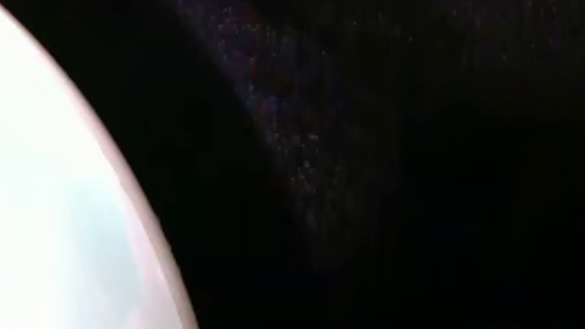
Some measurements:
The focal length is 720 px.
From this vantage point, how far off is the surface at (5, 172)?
~10.6 centimetres.
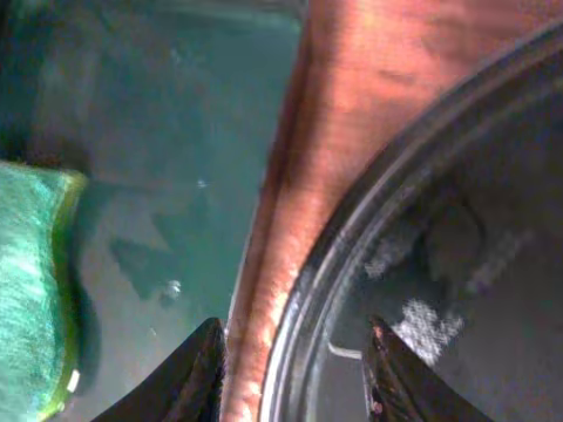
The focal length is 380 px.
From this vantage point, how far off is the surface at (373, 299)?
~15.3 centimetres.
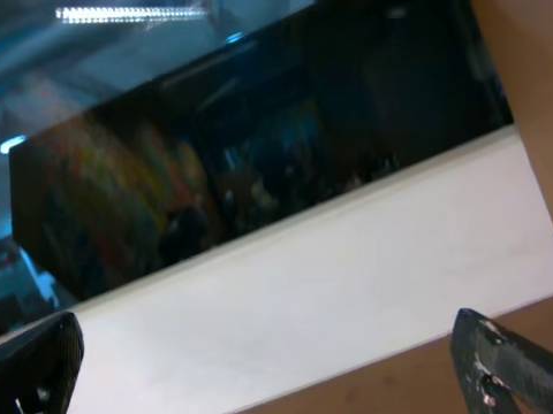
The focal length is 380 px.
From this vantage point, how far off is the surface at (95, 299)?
~92.2 centimetres.
